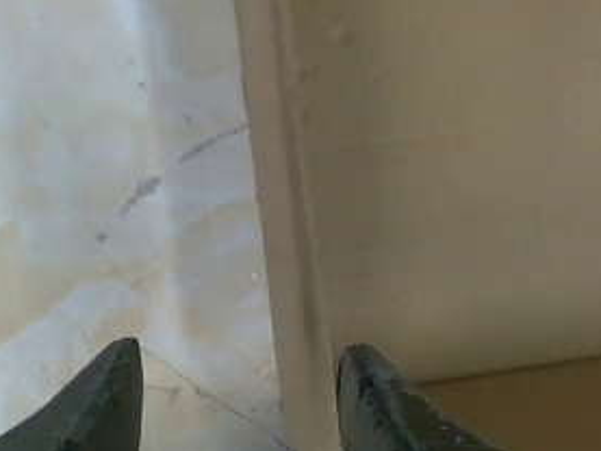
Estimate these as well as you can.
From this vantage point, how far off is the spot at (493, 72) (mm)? 220 mm
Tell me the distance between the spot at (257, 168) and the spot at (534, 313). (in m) 0.087 m
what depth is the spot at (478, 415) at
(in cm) 22.8 cm
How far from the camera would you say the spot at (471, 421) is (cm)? 22.6 cm
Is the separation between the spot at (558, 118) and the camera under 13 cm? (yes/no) no
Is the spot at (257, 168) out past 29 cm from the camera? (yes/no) no
